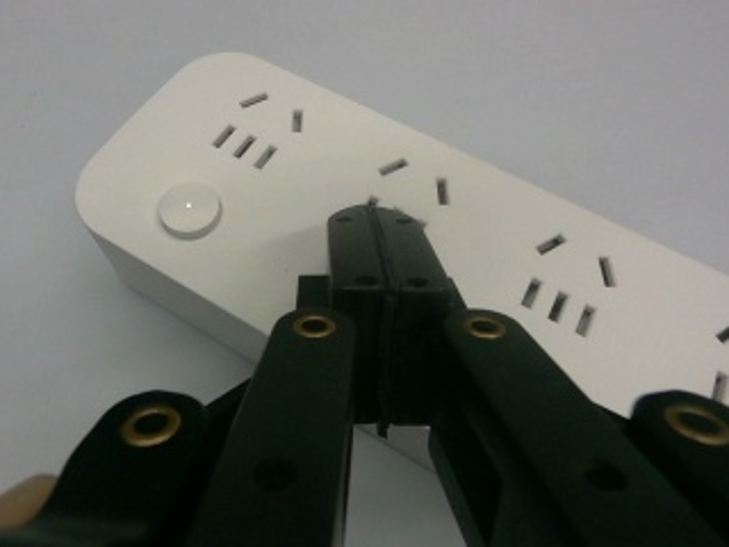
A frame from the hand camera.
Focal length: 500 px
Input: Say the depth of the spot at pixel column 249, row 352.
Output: 12.5cm.
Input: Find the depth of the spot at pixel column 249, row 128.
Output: 13.3cm.
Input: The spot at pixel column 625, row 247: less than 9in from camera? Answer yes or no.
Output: Yes.
